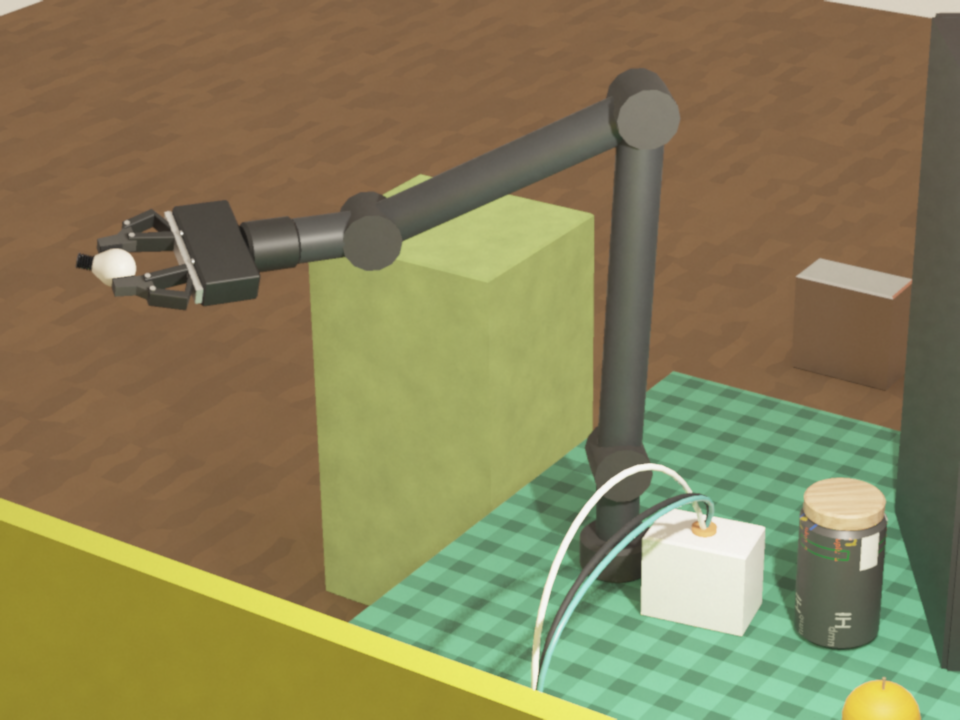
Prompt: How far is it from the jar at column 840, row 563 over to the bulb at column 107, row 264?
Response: approximately 0.66 m

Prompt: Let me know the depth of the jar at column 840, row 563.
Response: approximately 1.86 m

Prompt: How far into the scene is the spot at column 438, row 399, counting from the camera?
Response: approximately 3.47 m

